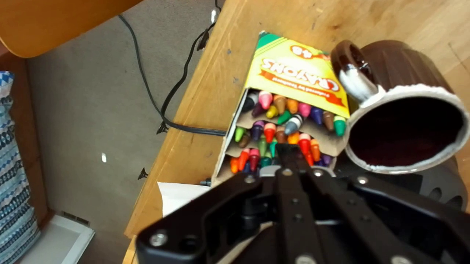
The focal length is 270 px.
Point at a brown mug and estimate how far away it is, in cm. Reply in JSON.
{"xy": [408, 131], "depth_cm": 19.5}
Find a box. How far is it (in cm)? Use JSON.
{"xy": [291, 72], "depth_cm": 19.4}
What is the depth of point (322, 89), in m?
0.188
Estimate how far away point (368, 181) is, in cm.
11.8
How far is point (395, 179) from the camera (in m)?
0.266
